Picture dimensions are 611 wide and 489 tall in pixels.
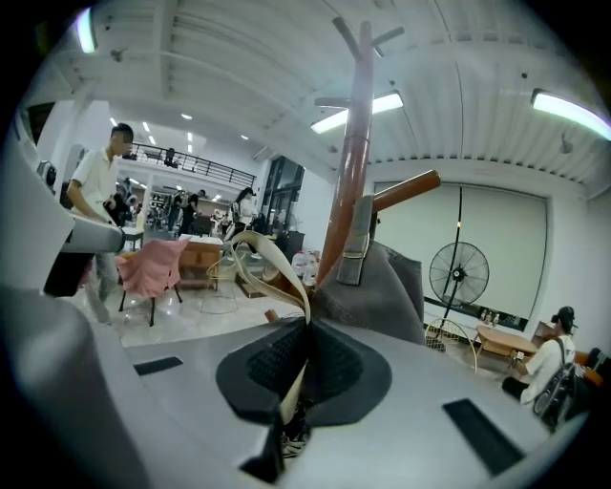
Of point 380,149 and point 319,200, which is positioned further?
point 319,200

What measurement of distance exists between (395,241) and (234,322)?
329.9 centimetres

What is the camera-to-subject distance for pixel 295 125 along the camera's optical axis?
220.5 cm

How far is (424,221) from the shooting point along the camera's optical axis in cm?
248.1

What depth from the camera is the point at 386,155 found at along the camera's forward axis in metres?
2.541

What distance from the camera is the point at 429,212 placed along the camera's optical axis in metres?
2.416

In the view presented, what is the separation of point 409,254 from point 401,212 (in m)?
0.923

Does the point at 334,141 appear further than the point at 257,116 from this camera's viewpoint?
Yes

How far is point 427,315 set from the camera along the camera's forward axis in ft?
7.177

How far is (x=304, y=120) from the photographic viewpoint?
2.050 m

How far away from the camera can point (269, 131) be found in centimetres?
242.1

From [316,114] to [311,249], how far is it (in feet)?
10.972

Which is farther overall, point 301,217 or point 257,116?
point 301,217

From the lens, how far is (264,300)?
2380mm

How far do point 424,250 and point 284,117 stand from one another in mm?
3612

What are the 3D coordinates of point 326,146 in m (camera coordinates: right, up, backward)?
(0.363, 2.200, -2.777)

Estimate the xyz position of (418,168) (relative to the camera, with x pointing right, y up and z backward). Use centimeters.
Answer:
(223.1, 162.0, -233.9)
